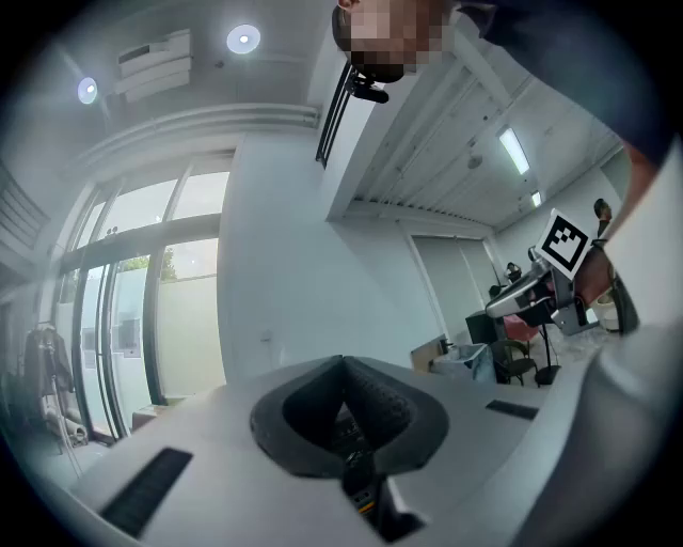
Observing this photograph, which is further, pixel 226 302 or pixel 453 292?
pixel 453 292

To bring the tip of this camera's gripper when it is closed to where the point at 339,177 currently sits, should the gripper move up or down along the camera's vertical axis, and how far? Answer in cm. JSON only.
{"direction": "up", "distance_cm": 101.9}

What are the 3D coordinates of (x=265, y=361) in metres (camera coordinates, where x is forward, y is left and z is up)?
(1.185, 0.644, -0.729)

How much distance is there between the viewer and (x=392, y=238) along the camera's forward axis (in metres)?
2.224

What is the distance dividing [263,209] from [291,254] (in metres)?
0.689

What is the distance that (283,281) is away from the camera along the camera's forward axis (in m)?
1.496

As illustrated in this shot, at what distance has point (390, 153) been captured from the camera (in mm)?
1498

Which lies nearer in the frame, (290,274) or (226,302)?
(226,302)

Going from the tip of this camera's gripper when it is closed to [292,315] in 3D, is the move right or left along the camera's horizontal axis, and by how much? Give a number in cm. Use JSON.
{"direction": "left", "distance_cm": 45.4}

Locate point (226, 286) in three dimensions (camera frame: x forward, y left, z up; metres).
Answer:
(1.290, 1.053, -0.108)

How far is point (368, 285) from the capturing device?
5.903 ft

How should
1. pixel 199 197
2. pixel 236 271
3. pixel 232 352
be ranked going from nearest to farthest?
1. pixel 232 352
2. pixel 236 271
3. pixel 199 197

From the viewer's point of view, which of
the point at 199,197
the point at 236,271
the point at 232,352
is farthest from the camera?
the point at 199,197

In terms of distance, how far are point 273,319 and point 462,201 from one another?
3418mm

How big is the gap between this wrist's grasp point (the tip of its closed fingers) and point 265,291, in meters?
1.484

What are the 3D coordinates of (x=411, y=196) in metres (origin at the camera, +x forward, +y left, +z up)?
(2.204, -1.060, 1.208)

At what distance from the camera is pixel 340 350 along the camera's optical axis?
1432 mm

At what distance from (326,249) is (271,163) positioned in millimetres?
1660

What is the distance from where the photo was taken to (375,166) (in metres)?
1.655

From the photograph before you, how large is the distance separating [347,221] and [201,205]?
2133 millimetres

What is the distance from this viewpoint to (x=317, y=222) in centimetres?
188.8

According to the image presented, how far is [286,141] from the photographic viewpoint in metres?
2.376

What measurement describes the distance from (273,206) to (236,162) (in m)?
1.113

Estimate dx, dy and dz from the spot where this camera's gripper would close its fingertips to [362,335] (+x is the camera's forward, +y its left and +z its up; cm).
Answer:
(144.8, -19.8, -56.2)

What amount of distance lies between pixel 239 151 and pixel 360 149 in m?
2.174

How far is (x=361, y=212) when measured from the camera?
208.3 cm

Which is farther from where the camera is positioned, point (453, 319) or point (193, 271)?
point (453, 319)
